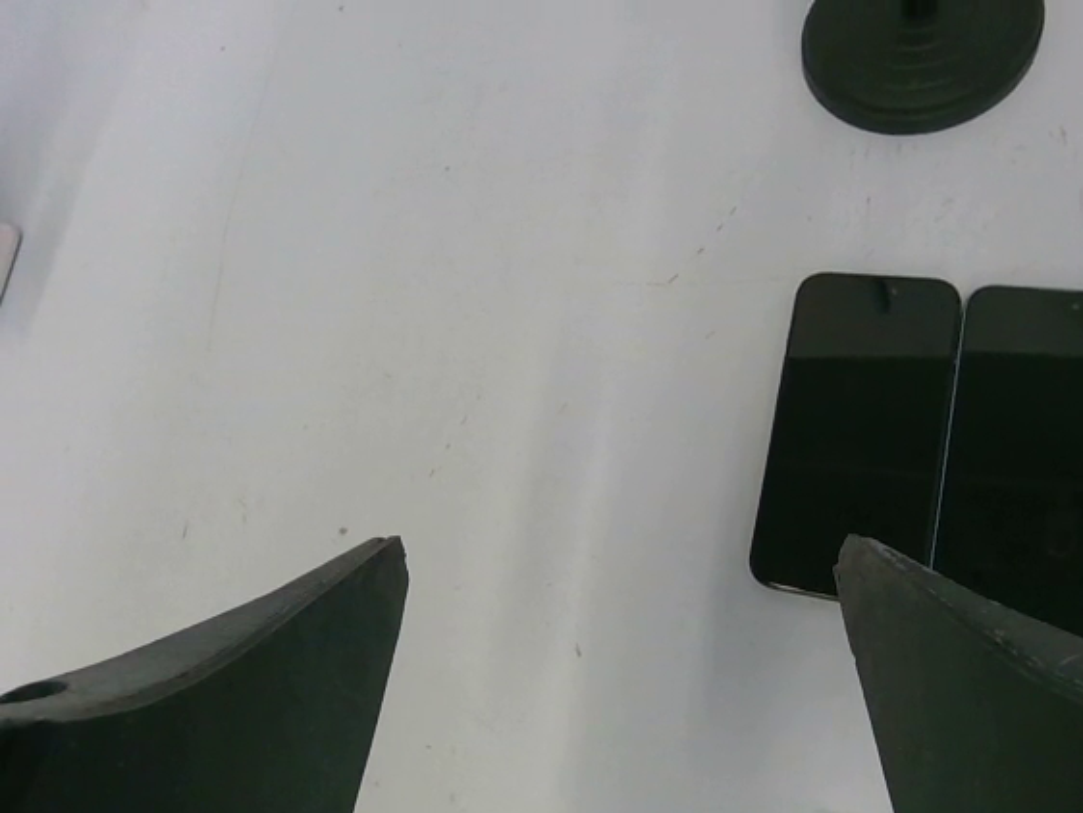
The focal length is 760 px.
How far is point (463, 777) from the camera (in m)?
0.336
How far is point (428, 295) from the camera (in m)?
0.416
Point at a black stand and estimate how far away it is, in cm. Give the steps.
Position in the image: (893, 66)
Edges: (804, 67), (1028, 67)
Size in the image = 1028 − 804 = 224 px
Physical size ≈ 10.3 cm
Depth = focal length × physical size ÷ size in the image = 760 × 10.3 ÷ 224 = 34.9 cm
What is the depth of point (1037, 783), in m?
0.078
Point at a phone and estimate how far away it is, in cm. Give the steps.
Position in the image: (862, 409)
Edges: (832, 596), (888, 277)
Size in the image = √((888 − 832)² + (596 − 277)²) = 324 px
Physical size ≈ 14.4 cm
Depth = focal length × physical size ÷ size in the image = 760 × 14.4 ÷ 324 = 33.8 cm
